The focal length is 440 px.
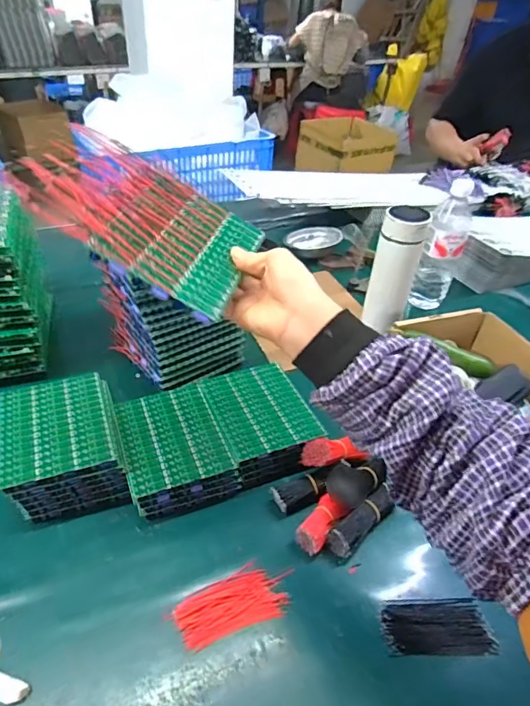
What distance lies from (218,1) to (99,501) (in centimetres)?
182.9

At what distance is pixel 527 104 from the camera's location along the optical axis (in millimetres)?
1516

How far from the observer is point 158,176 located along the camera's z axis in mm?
434

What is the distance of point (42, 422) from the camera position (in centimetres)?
50.1

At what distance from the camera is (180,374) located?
0.650 m

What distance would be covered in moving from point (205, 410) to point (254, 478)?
0.353ft

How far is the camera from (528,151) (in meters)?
1.657

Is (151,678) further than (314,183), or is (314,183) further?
(314,183)

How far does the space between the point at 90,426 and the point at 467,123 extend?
151.8 centimetres

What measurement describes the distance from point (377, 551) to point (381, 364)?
275 millimetres

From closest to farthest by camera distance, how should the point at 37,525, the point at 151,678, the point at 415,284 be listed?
the point at 151,678 < the point at 37,525 < the point at 415,284

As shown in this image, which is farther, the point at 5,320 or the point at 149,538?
the point at 5,320

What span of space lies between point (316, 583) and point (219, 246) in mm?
359

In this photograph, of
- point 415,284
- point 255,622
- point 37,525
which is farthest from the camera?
point 415,284

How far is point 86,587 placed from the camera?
16.90 inches

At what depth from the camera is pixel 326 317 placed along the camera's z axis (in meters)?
0.361

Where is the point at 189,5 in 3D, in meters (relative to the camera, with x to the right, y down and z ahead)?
(-0.276, -1.233, 1.621)

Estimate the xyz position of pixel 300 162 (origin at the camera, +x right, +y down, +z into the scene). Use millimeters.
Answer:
(180, -1008, 2442)

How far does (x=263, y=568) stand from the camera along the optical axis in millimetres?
470

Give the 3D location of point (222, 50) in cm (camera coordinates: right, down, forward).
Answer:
(-17.0, -114.8, 173.7)

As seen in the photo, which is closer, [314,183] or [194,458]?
[194,458]

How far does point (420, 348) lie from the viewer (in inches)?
13.40

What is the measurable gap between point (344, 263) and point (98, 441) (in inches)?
26.64
